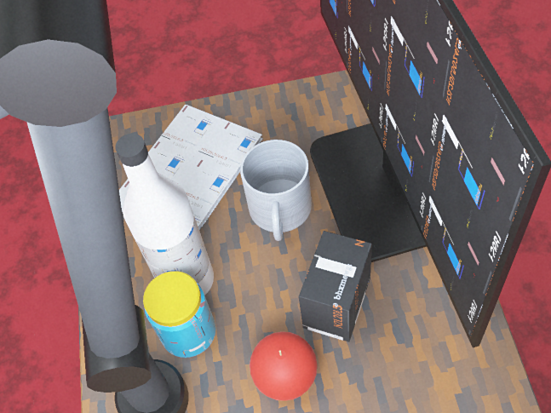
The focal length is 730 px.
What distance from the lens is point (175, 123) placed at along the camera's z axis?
1.125m

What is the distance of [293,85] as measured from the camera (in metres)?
1.159

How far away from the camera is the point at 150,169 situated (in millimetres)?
763

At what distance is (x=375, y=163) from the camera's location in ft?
3.452

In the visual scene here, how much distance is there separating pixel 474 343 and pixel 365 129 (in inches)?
15.57

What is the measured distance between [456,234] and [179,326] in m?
0.334

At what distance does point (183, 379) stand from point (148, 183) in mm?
272

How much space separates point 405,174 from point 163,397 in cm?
39.6

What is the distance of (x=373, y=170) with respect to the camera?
3.433ft

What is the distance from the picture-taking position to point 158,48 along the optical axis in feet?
7.081

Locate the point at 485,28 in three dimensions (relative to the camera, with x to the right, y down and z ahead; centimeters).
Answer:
(59.9, -50.7, 208.3)

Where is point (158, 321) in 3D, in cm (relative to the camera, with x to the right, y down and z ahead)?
(-13.5, 13.3, 84.0)

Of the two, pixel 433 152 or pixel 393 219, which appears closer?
pixel 433 152

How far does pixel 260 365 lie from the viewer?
0.845 meters

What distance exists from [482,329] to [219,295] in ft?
1.164

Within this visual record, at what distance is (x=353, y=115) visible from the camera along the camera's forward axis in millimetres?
1116

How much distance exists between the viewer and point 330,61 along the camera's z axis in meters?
2.069

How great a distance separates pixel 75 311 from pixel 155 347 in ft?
2.759

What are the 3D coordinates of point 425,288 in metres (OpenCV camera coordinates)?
(0.196, 0.107, 0.952)
